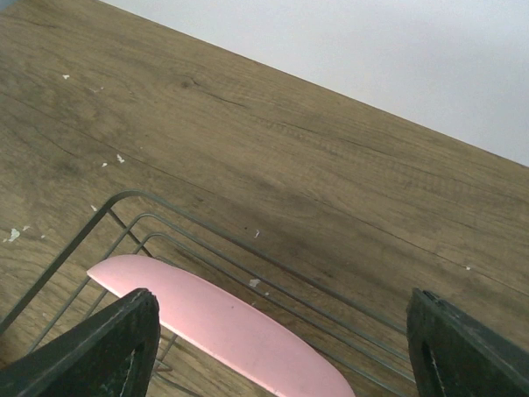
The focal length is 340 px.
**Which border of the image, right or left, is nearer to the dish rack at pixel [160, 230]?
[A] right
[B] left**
[B] left

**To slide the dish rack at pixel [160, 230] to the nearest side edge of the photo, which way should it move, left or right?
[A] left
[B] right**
[A] left

